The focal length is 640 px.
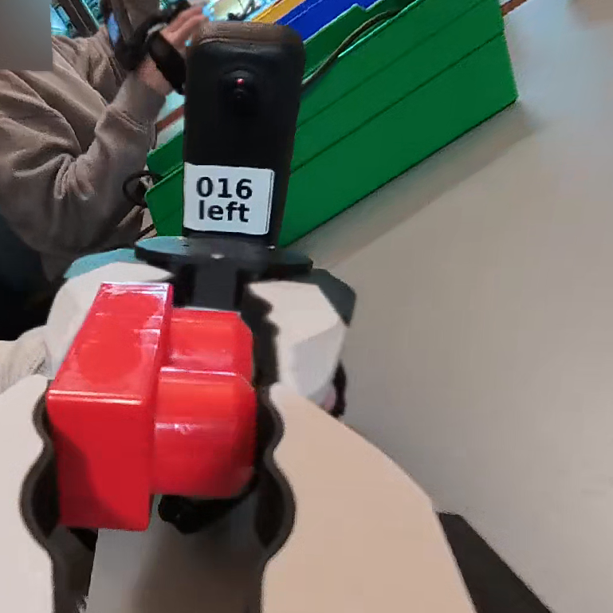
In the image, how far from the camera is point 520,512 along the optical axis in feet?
0.73

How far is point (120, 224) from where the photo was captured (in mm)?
1103

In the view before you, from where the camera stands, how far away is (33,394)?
0.358 ft

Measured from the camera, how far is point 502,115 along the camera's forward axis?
554 mm

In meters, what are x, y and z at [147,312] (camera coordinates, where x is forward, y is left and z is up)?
(0.143, 0.037, -0.002)

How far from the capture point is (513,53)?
67.1 centimetres

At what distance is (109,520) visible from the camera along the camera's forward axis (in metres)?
0.12

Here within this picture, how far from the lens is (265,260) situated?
10.18 inches

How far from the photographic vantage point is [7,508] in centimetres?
8.1

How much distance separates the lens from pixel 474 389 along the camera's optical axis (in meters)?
0.29

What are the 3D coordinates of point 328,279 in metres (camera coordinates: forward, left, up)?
(0.262, -0.005, 0.007)
